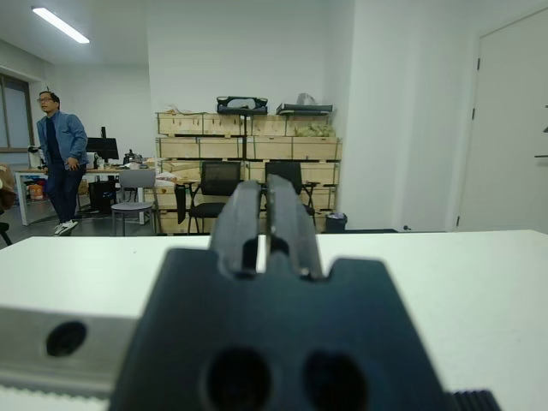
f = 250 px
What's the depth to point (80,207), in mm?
4008 millimetres.
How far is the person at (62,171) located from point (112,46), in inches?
113.9 inches.
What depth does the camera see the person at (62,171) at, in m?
2.765 metres.
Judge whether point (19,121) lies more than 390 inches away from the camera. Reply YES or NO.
NO.
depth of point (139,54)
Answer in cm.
454.0 centimetres.
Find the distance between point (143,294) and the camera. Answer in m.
0.401 metres.
